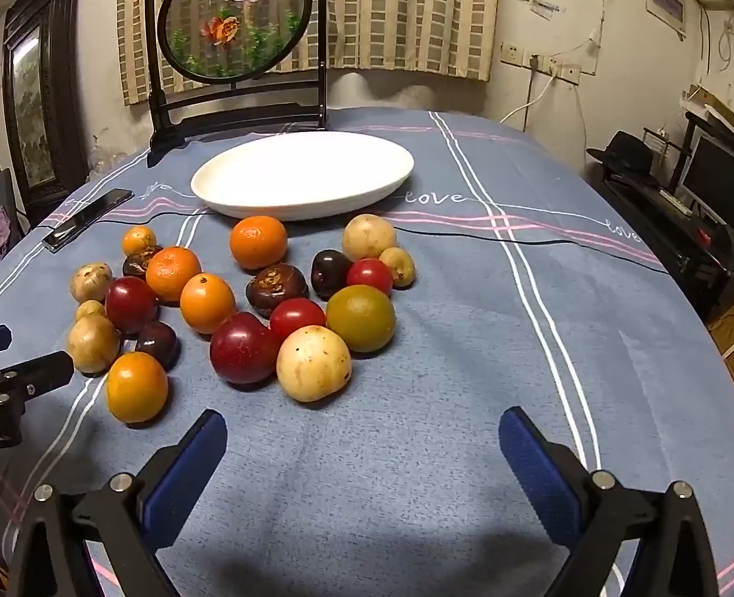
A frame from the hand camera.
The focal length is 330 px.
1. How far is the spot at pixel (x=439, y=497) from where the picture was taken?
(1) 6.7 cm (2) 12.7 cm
(2)
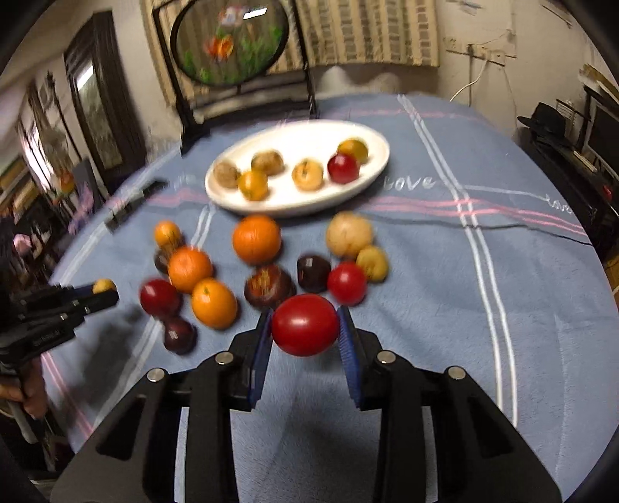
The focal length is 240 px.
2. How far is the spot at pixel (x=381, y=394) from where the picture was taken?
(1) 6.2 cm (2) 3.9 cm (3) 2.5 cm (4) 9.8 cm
(1)
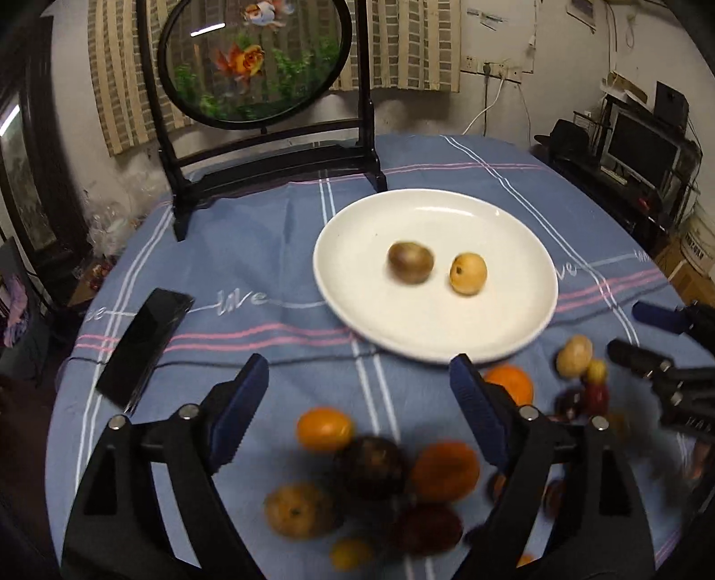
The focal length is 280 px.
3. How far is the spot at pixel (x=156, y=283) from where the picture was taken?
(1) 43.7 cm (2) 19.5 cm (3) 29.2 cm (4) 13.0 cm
(3)
